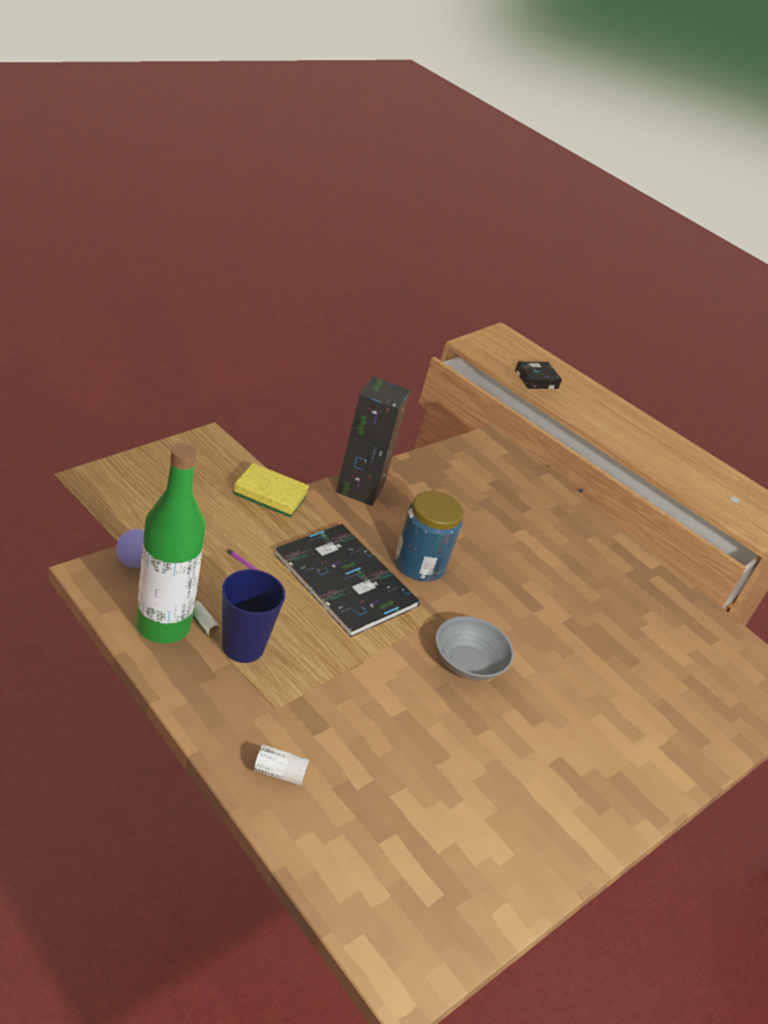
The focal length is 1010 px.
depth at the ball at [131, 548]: 1.43 metres
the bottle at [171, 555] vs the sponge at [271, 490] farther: the sponge
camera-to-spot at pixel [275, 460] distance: 3.16 metres
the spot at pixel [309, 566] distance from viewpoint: 1.53 metres
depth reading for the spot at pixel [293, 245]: 4.36 metres
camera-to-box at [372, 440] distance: 1.63 metres
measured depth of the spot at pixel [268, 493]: 1.63 metres
